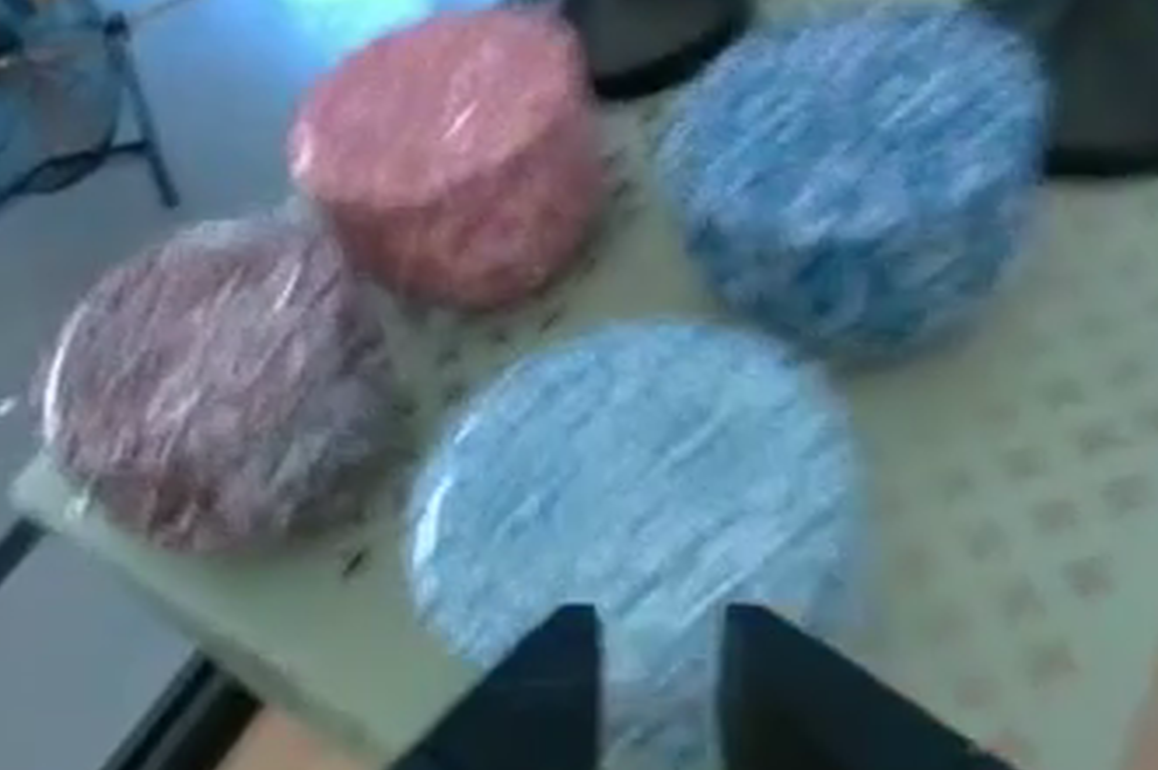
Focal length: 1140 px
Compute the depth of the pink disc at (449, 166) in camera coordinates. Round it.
Maybe 21 cm.
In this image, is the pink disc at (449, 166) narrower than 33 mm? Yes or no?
No
